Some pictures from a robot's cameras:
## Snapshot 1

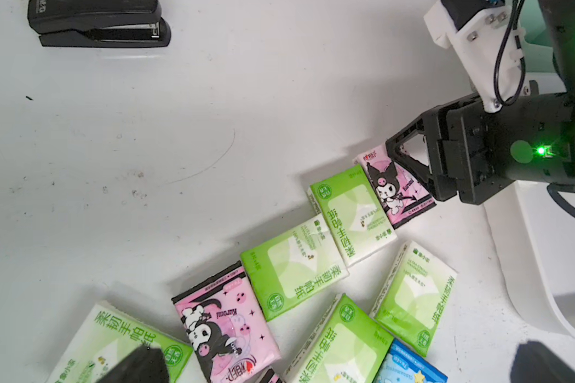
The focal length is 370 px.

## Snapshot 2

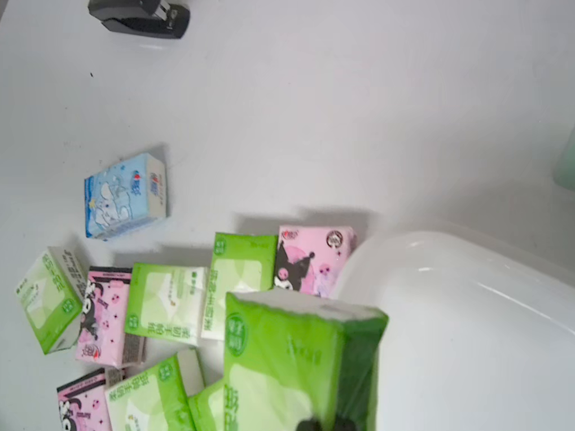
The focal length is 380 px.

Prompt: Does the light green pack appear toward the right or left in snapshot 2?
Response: left

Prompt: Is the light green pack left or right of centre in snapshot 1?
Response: right

